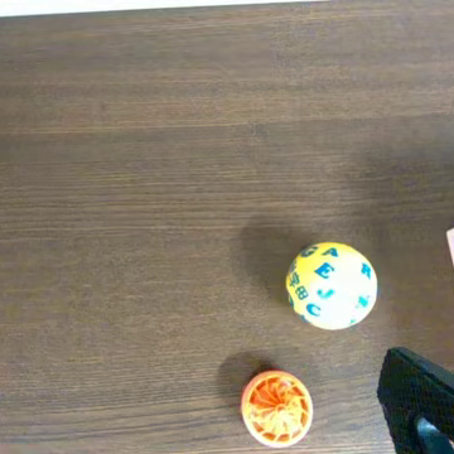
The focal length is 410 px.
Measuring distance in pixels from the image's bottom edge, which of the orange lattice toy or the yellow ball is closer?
The orange lattice toy
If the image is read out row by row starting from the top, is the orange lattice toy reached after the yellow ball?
Yes
